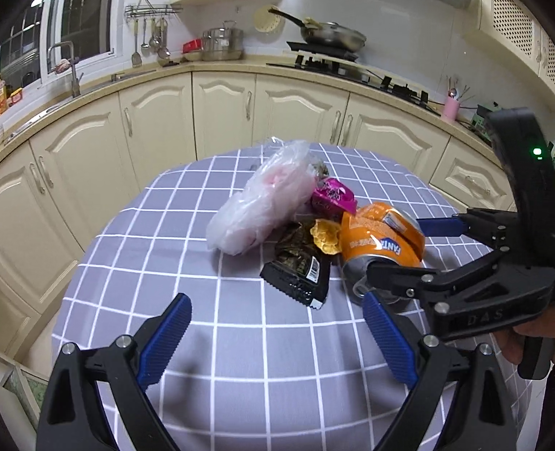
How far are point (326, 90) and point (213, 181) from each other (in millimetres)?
697

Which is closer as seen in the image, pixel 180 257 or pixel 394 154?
pixel 180 257

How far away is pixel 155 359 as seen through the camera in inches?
2.55

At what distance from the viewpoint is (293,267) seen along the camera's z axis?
0.536 ft

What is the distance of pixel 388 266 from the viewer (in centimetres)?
12.4

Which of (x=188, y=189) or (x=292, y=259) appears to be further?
(x=188, y=189)

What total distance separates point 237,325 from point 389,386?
119 millimetres

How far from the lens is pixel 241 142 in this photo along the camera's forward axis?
105.4cm

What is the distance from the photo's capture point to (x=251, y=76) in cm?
80.5

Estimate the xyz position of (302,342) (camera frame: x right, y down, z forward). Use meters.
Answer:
(0.017, 0.079, 0.136)

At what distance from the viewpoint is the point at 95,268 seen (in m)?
0.151

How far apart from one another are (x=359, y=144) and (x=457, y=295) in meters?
0.819

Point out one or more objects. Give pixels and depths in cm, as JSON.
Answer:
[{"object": "checked table", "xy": [238, 353], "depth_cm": 12.7}, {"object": "pink bag", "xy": [271, 197], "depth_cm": 15.3}]

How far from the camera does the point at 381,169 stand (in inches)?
12.86

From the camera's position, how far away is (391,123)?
2.203ft

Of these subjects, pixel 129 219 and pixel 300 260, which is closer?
pixel 300 260

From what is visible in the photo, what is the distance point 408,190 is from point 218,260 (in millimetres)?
283

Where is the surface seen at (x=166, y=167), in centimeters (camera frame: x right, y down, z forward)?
(-60.9, -32.0, 108.9)
